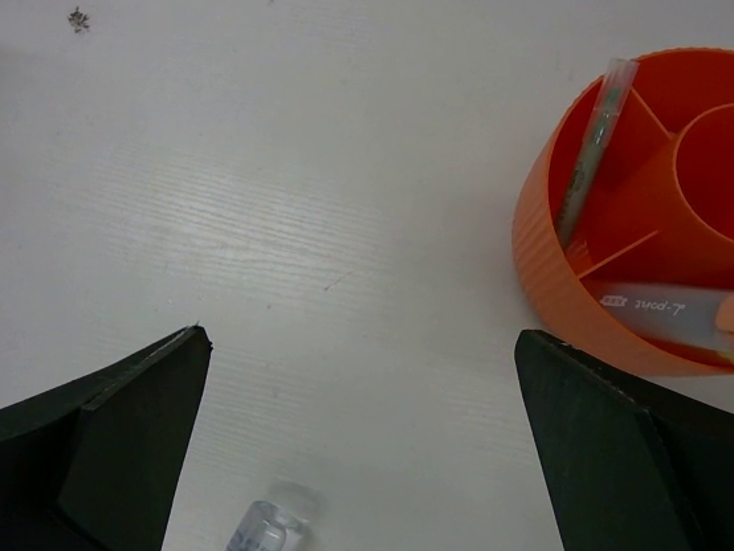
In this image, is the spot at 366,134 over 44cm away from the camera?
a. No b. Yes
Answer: a
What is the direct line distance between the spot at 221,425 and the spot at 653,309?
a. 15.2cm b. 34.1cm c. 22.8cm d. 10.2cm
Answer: c
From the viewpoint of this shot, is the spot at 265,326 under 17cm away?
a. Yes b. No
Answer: b
